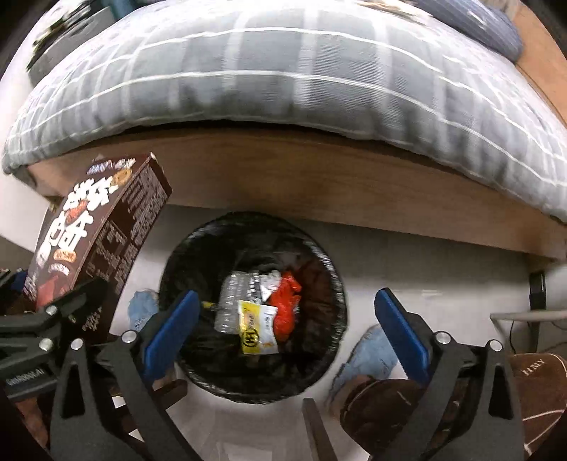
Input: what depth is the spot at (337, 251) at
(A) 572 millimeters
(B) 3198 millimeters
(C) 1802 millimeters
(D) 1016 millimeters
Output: (A) 572 millimeters
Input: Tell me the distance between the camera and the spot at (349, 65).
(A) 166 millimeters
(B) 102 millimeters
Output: (B) 102 millimeters
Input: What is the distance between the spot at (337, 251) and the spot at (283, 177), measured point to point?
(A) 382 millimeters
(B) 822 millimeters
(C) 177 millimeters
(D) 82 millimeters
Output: (A) 382 millimeters
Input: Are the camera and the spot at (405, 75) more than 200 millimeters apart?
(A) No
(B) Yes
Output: (A) No
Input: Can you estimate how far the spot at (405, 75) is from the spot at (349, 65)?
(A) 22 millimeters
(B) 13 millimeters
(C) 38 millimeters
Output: (C) 38 millimeters
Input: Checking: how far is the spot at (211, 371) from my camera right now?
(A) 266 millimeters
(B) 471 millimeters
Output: (A) 266 millimeters
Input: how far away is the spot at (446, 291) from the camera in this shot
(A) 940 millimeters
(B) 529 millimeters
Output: (B) 529 millimeters
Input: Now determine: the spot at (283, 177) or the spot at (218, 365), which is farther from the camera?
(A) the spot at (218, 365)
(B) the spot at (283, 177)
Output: (A) the spot at (218, 365)
